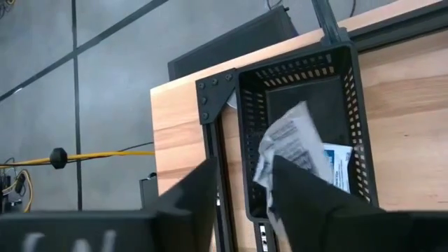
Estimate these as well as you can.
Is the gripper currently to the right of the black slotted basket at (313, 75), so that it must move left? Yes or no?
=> No
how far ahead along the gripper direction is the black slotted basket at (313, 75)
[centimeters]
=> 14.4 centimetres
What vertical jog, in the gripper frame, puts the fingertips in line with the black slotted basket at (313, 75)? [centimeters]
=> 2.6 centimetres up
